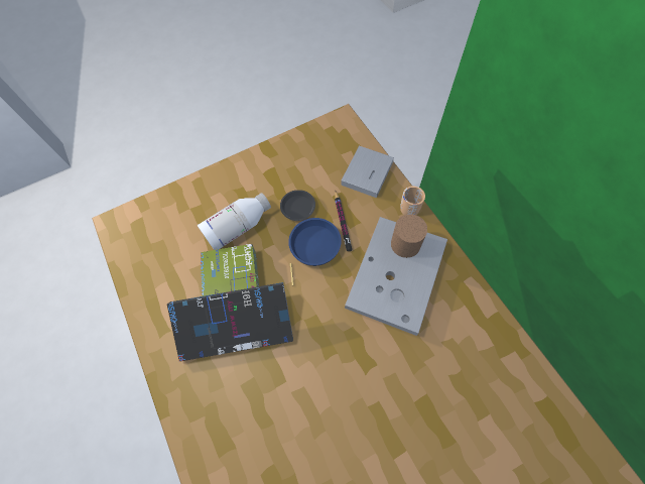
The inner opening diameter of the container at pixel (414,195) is 3.2 cm.
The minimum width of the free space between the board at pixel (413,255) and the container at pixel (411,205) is 2.5 cm.
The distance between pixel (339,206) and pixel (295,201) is 7.9 cm.
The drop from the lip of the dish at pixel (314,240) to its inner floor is 1.4 cm.
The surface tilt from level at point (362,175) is 0 deg.
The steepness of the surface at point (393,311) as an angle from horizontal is 0 deg.
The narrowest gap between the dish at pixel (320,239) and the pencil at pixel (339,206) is 0.8 cm.
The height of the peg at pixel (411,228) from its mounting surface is 5.7 cm.
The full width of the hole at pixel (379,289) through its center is 1.2 cm.
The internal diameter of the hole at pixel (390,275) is 1.5 cm.
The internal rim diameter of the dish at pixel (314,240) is 8.1 cm.
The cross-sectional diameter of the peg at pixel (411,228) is 4.9 cm.
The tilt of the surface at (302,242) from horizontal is 0 deg.
